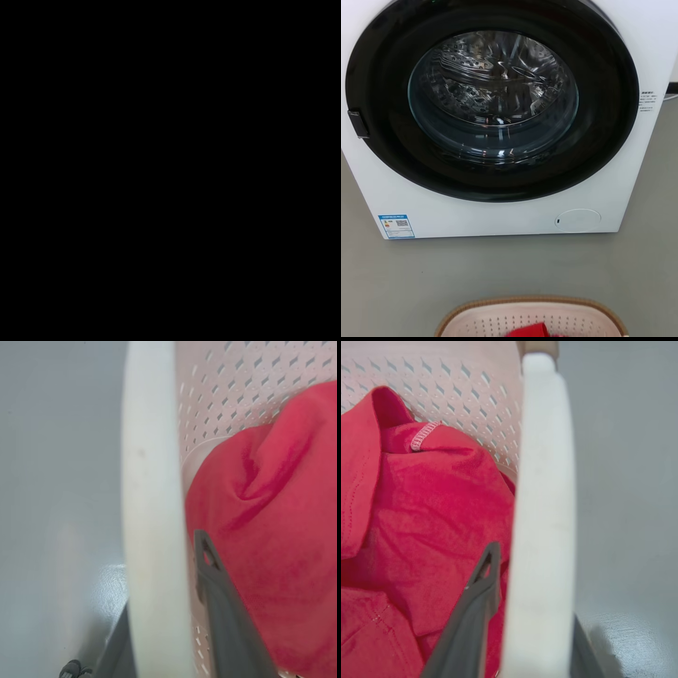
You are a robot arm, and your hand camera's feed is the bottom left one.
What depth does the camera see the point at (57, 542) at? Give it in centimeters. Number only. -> 36.7
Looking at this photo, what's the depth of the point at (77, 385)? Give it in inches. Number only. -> 15.5
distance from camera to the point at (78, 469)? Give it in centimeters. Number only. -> 37.8
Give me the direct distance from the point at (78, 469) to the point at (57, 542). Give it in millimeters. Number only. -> 117
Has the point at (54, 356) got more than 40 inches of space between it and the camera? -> No
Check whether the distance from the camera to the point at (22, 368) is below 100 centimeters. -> Yes
